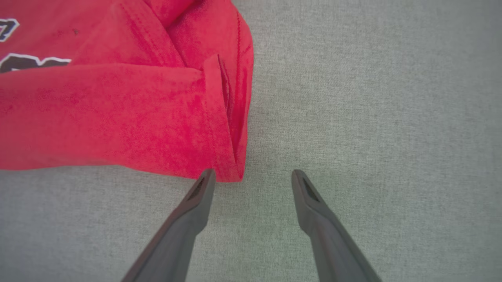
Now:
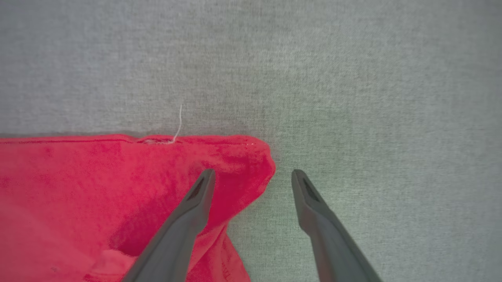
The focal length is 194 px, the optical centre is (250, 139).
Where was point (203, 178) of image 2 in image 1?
on the gripper
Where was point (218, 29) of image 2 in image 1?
out of view
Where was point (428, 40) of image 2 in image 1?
out of view
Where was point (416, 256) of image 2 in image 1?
[439, 133]
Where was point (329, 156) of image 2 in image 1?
[350, 34]
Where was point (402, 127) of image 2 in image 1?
[403, 22]
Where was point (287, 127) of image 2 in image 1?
[317, 12]
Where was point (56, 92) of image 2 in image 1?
out of view
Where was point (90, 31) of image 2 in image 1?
out of view
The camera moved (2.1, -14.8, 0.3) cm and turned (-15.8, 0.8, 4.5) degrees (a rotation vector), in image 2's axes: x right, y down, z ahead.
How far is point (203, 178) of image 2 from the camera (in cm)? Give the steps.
Match in image 1: it moves with the camera, so can't triangulate
Estimated depth ≈ 9.5 cm
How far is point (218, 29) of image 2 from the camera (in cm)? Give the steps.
Match in image 1: out of view, so can't triangulate
Estimated depth ≈ 12.1 cm
